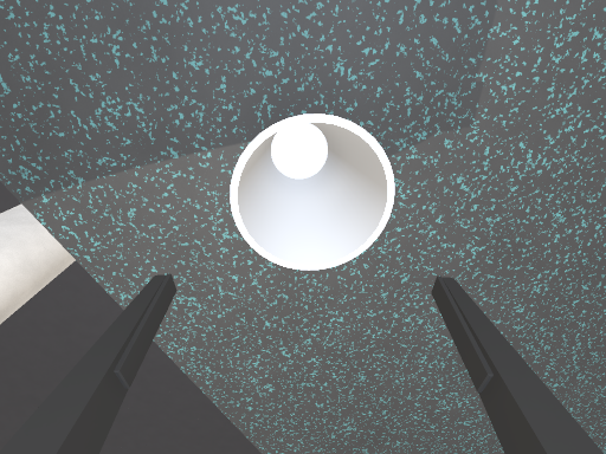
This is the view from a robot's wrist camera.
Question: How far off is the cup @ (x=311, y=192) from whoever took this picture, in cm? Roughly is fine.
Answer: 20

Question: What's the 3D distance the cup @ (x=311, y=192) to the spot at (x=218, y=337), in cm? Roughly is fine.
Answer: 18

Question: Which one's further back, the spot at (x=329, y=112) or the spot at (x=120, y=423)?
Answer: spot at (x=120, y=423)

